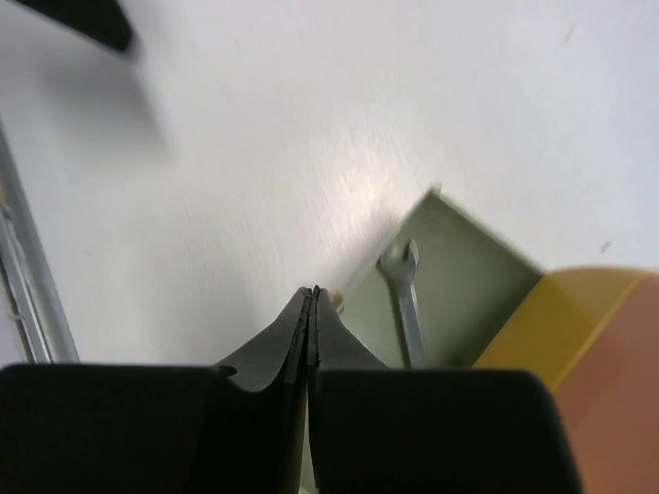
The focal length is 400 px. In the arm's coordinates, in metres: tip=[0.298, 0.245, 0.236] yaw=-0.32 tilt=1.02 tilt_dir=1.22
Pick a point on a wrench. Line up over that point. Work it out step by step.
Wrench: at (399, 270)
Where the gripper would land: (310, 303)
Offset right in the picture ~ 0.066 m
Offset up in the picture ~ 0.025 m
Picture right, in the arm's axes = (cos(yaw), sin(yaw)) = (cos(-0.32), sin(-0.32)) = (0.949, -0.315)
Picture up, in the arm's axes = (-sin(yaw), cos(yaw)) = (0.315, 0.949)
Move = offset right * picture right + offset up * picture up = 0.066 * (0.949, -0.315) + 0.025 * (0.315, 0.949) = (0.071, 0.003) m
Target = tip + move = (0.298, 0.245) + (0.071, 0.003) = (0.369, 0.248) m
Distance to move = sqrt(0.071**2 + 0.003**2) = 0.071 m
Lined up before the move (within 0.02 m)? 0.071 >= 0.02, so no
